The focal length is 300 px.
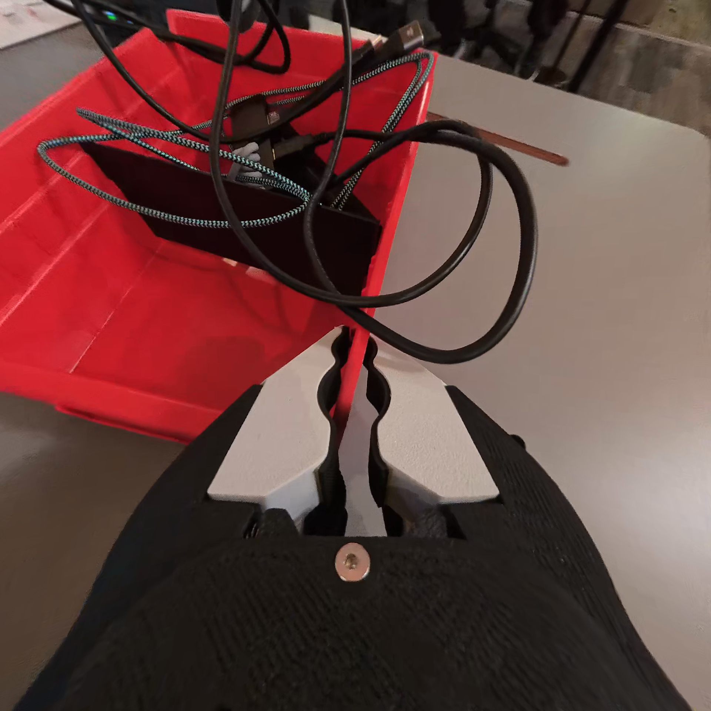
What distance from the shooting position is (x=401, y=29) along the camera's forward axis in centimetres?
19.8

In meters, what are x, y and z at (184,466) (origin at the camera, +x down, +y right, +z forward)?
(0.026, -0.041, 0.071)

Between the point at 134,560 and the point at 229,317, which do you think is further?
the point at 229,317

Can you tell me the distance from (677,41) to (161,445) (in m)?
4.159

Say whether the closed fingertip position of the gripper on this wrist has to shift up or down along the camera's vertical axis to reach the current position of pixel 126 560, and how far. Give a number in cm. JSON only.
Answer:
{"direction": "down", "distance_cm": 5.1}

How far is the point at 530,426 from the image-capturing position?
0.206 meters

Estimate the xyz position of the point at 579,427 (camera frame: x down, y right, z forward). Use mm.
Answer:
(50, 156, 208)

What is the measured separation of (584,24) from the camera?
2.305m

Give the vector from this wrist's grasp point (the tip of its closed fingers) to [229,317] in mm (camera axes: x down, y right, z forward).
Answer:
(-16, -96, 74)

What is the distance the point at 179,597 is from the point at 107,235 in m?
0.251

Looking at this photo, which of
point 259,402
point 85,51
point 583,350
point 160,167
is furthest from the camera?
point 85,51

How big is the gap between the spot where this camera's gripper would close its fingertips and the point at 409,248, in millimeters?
156

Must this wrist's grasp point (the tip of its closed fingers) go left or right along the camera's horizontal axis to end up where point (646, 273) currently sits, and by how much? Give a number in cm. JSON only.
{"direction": "right", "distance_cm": 26.7}

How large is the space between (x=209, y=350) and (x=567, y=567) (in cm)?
22.0

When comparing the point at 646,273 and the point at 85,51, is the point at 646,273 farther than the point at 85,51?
No

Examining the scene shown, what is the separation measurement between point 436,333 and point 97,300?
9.73 inches

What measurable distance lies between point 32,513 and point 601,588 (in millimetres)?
261

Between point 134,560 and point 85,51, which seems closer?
point 134,560

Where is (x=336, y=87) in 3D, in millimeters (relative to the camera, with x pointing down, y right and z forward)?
(-183, -13, 204)

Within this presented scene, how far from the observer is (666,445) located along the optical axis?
8.09 inches

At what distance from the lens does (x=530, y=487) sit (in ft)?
0.216

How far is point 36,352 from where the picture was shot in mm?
178

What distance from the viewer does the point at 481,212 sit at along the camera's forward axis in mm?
117

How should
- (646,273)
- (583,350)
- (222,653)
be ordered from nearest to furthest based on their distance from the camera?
(222,653) < (583,350) < (646,273)

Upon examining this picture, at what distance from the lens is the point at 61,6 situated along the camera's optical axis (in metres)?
0.198

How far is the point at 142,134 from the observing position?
0.596 ft

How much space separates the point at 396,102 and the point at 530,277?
9.04 inches
